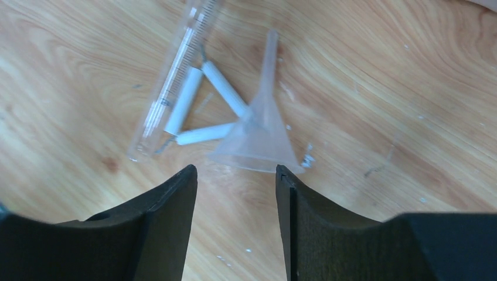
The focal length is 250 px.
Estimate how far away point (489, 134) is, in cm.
16.1
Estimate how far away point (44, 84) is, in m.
0.242
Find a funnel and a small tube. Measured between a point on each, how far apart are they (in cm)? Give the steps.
Funnel: pixel (254, 148), depth ~ 19.4 cm
Small tube: pixel (213, 73), depth ~ 19.3 cm
Offset across the image ~ 6.6 cm
Depth offset = 19.4 - 19.3 = 0.1 cm
Straight-line distance = sqrt(offset across the image**2 + depth offset**2) = sqrt(6.6**2 + 0.1**2) = 6.6 cm
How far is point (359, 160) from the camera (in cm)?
17.9
